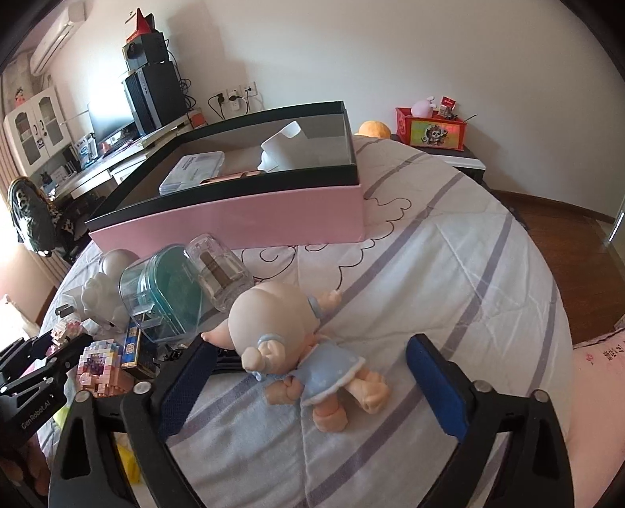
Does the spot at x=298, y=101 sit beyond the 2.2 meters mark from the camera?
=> no
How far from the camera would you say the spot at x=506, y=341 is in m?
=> about 0.097 meters
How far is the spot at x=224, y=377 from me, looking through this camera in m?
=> about 0.113 meters
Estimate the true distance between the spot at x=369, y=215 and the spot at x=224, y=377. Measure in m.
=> about 0.154 meters
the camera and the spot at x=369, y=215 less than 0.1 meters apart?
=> no
